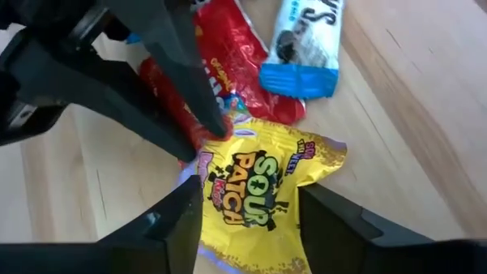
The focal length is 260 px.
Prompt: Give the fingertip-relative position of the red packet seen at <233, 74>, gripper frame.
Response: I'd say 0.8 cm left, 4.3 cm up and 3.8 cm forward.

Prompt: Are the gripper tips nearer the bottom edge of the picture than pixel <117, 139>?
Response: Yes.

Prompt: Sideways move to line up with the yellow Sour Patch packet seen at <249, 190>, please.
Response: Best guess: 0.1 cm left.

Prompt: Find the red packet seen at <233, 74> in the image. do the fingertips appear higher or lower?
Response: In the image, the fingertips appear lower than the red packet seen at <233, 74>.

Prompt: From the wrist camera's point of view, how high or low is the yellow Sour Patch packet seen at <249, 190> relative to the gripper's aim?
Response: Looks like 0.3 cm down.

